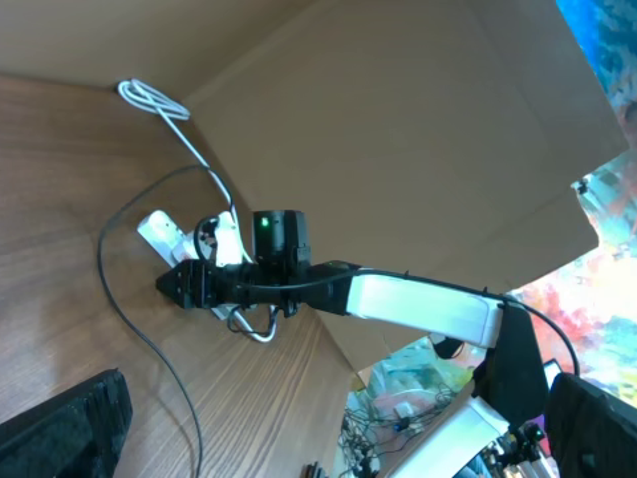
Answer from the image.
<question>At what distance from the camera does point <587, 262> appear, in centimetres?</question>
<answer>Roughly 228.9 cm from the viewpoint.</answer>
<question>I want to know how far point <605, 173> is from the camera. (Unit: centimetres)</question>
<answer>216.7 cm from the camera.</answer>
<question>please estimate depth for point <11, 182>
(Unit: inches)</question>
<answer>Roughly 20.2 in.</answer>
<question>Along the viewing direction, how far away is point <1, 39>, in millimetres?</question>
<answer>The depth is 538 mm.</answer>
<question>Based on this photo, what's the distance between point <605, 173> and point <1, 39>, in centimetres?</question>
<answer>250.4 cm</answer>
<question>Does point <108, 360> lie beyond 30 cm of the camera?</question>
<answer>Yes.</answer>
